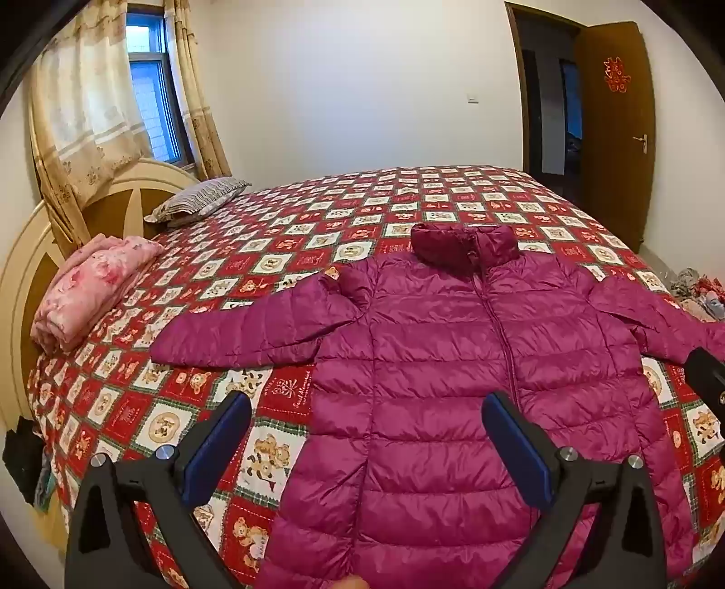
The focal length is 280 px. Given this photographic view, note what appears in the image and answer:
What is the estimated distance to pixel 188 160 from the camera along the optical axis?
1405 millimetres

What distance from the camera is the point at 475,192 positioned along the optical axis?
773mm

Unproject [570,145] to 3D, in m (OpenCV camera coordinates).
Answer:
(2.881, -2.327, 2.604)

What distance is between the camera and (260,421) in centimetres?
26.7

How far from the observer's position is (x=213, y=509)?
188 mm

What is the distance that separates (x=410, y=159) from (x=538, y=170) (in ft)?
8.179

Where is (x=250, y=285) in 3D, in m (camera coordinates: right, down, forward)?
(-0.228, -0.051, 0.521)

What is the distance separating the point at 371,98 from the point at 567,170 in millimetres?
3177

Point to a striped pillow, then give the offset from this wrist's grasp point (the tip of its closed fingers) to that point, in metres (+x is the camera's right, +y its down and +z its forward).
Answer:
(200, 204), offset (-0.789, -0.546, 0.965)

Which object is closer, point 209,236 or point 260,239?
point 260,239

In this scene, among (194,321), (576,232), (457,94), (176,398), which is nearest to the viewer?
(176,398)

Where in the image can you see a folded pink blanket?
(91, 290)

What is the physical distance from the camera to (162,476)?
0.164ft

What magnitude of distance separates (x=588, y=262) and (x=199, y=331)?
0.698 meters

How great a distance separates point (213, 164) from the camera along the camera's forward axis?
148.6cm

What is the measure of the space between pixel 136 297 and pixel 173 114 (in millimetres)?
1540

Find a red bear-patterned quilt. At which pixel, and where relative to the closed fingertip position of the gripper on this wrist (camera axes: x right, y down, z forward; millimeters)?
(281,240), offset (-210, -212, 533)

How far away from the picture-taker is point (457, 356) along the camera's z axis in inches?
11.00

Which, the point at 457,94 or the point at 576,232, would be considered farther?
the point at 457,94

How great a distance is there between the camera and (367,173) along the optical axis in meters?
1.202
